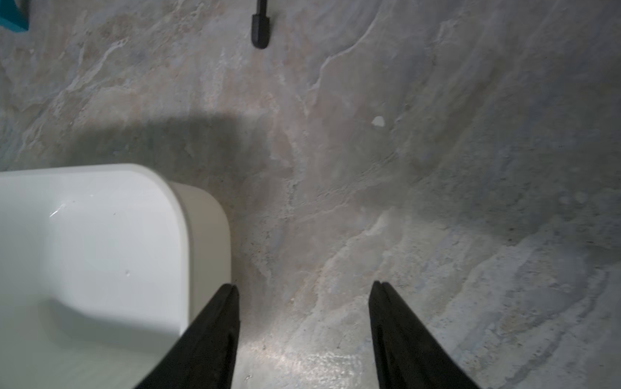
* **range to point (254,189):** 20.3 centimeters
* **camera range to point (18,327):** 21.6 centimeters
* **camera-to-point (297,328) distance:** 18.0 centimeters
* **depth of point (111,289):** 21.9 centimeters
